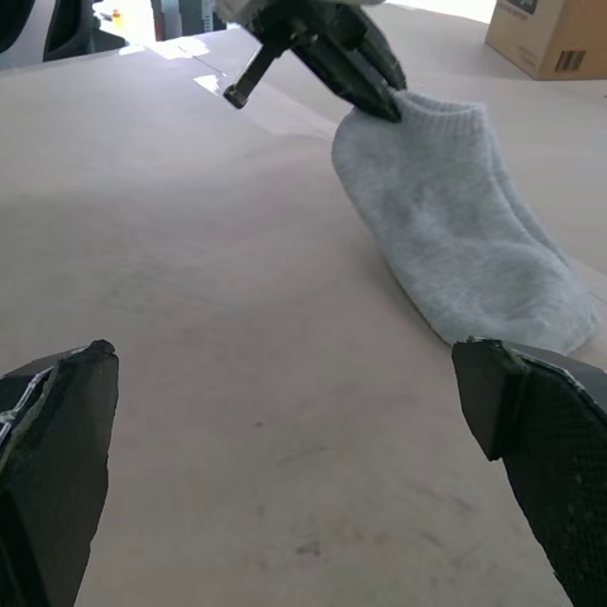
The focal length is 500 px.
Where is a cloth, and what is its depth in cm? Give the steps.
Pixel: (469, 253)
Edge pixels: (392, 270), (520, 198)
Span in pixels = √((520 − 392)² + (270 − 198)²) = 147 px
Real span ≈ 8.3 cm
Distance from the camera = focal length × real span ÷ span in pixels = 500 × 8.3 ÷ 147 = 28.2 cm
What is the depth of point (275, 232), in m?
0.32
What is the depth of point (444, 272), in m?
0.26
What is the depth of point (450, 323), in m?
0.24
